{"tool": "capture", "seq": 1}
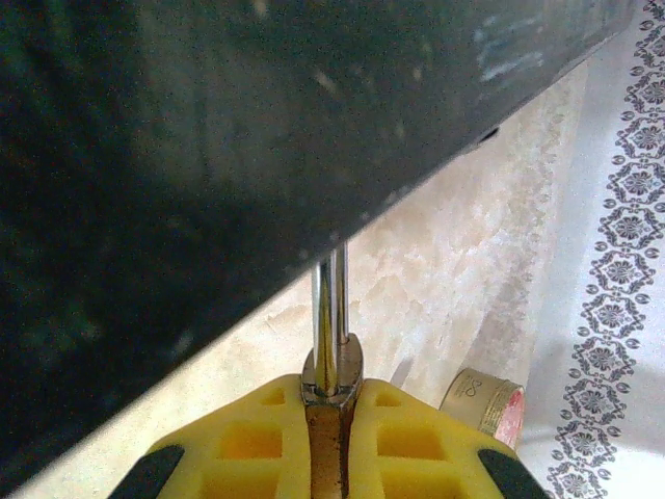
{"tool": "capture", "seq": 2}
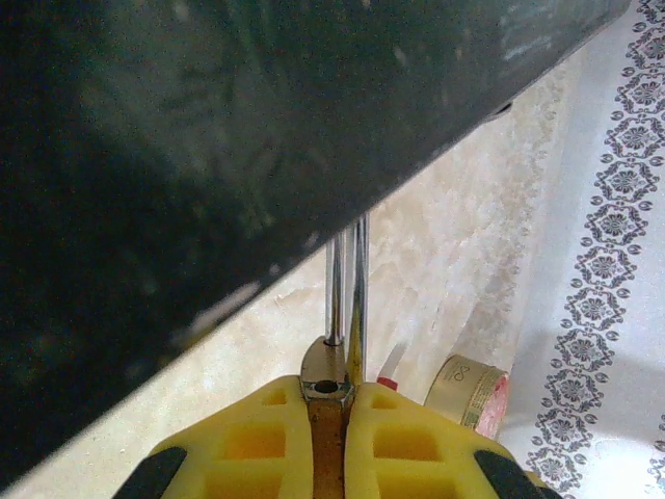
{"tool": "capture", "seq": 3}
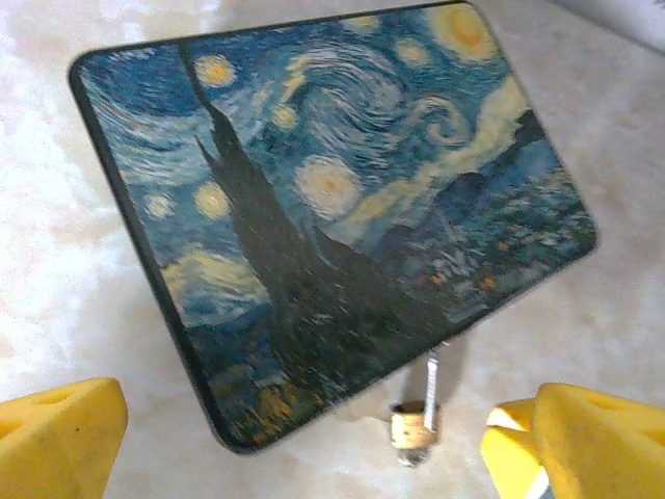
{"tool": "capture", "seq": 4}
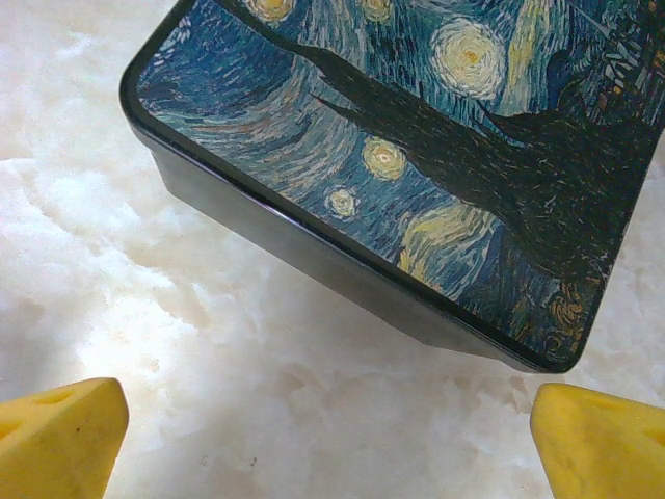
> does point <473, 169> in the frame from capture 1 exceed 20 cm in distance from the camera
Yes
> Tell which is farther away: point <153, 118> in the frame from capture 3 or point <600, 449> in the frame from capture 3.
point <153, 118> in the frame from capture 3
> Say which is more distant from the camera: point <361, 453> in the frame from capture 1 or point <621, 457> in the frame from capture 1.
point <621, 457> in the frame from capture 1
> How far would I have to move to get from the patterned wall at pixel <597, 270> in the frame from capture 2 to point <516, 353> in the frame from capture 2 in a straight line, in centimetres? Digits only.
16.5
